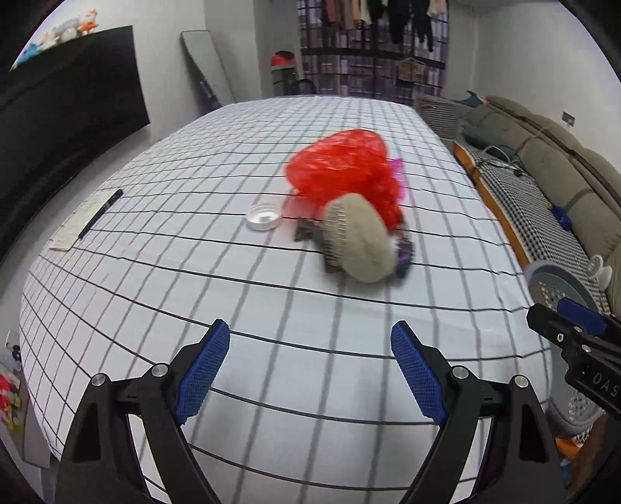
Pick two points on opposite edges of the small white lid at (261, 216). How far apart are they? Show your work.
Real size ≈ 3.9 cm
Edge pixels: (246, 219), (280, 213)
Size in pixels = √((280 - 246)² + (219 - 213)²) = 35 px
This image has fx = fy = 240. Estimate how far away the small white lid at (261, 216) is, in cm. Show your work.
Distance = focal length × real size / size in pixels = 240 × 3.9 / 35 = 26.7 cm
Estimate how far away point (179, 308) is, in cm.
18.1
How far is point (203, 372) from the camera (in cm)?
8.0
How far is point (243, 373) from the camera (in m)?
0.145
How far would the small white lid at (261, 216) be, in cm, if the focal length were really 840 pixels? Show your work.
Distance = focal length × real size / size in pixels = 840 × 3.9 / 35 = 93.6 cm
